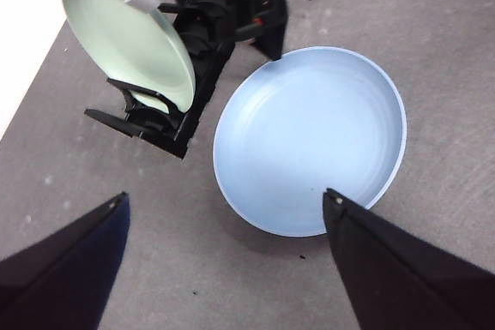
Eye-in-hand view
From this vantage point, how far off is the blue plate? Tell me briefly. About 15.8 inches from the camera.
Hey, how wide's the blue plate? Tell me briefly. About 7.8 inches, judging by the image.
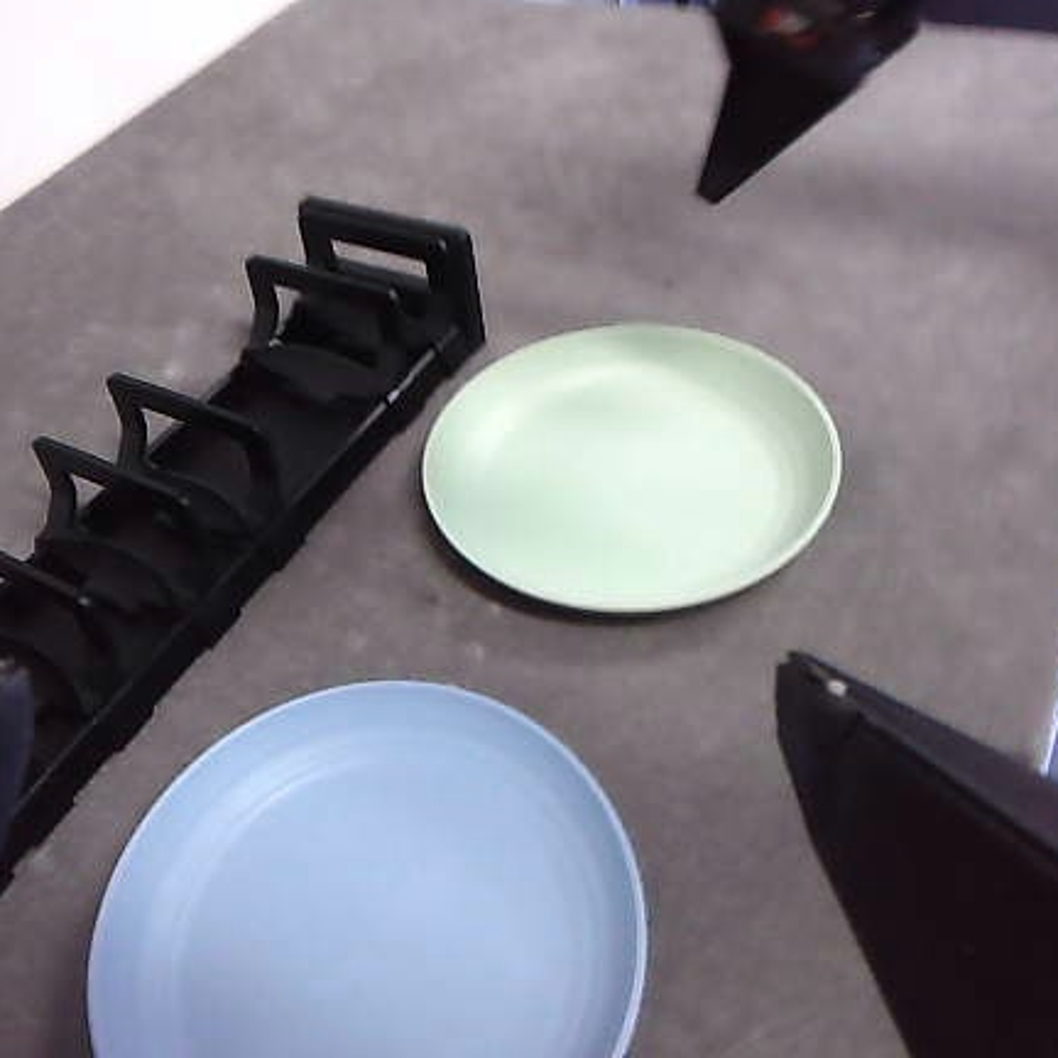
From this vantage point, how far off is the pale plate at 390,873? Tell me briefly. About 16.8 inches from the camera.
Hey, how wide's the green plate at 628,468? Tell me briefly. About 7.9 inches, judging by the image.
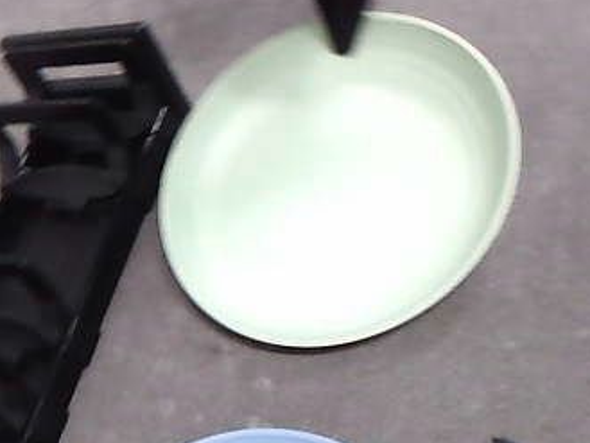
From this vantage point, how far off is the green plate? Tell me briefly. About 18.8 inches from the camera.
